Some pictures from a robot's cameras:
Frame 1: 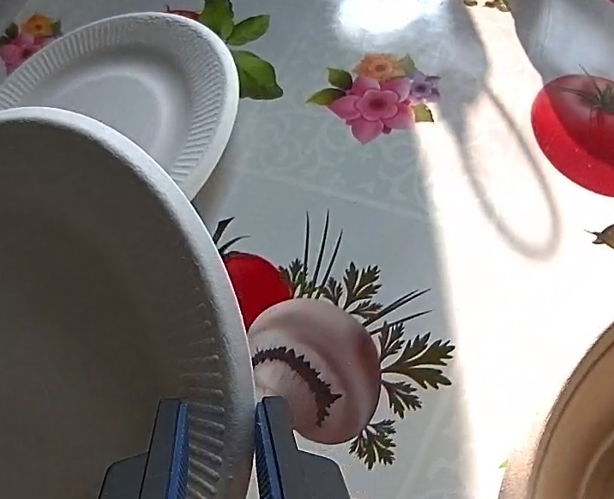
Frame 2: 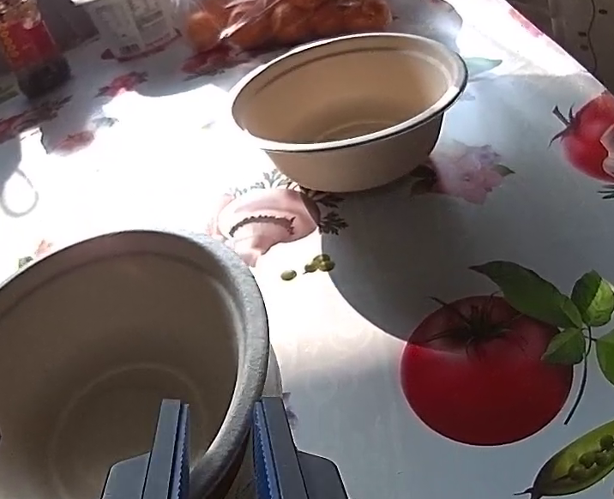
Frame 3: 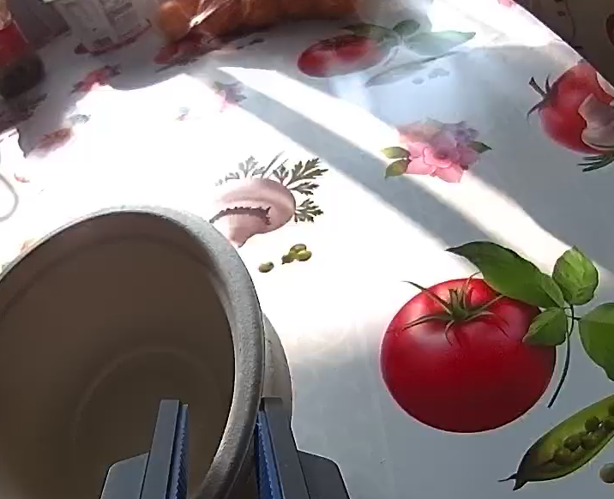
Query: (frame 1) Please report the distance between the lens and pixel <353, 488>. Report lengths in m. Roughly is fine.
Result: 0.16
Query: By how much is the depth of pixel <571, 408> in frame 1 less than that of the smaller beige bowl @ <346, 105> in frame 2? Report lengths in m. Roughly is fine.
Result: 0.20
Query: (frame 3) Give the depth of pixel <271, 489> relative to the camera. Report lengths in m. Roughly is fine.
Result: 0.09
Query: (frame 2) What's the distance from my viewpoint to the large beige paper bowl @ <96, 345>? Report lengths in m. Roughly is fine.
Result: 0.19
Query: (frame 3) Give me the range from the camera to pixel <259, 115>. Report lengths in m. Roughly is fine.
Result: 0.34
